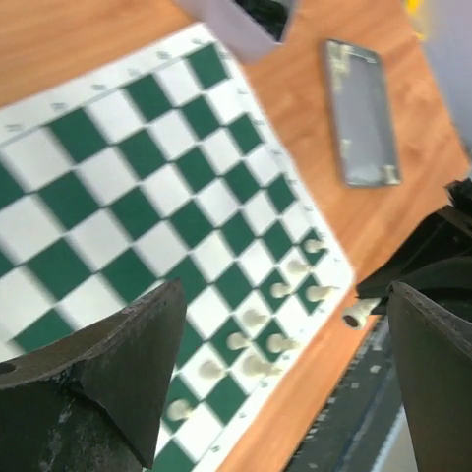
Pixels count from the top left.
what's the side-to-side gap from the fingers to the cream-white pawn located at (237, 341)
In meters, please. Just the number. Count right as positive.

-0.049

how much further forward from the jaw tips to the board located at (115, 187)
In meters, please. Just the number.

0.172

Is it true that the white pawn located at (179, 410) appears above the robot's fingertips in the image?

no

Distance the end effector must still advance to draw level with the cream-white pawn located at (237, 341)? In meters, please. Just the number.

0.100

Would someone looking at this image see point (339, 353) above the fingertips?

no

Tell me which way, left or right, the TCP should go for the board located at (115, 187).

left

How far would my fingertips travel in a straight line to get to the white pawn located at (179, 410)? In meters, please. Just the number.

0.266

